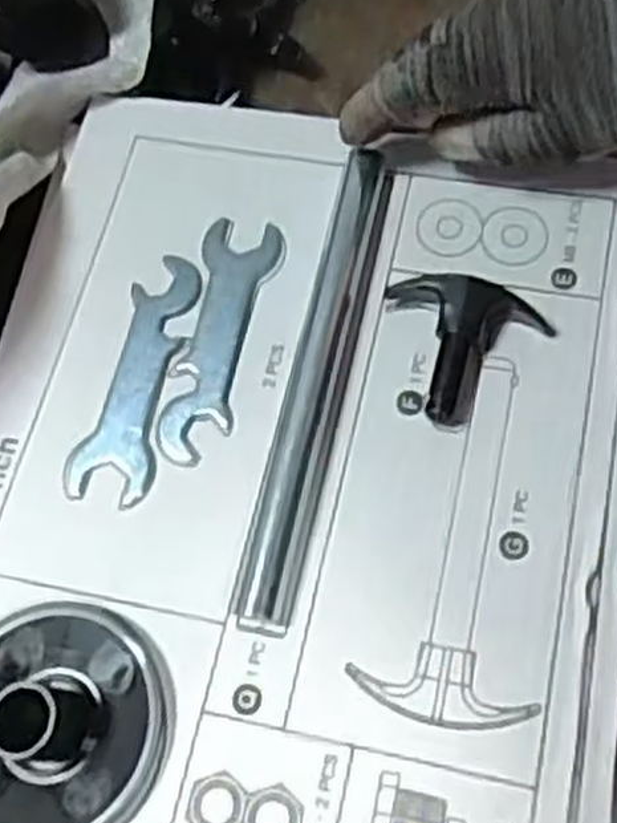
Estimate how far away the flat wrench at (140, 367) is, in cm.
36.8
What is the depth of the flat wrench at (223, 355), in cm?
37.1
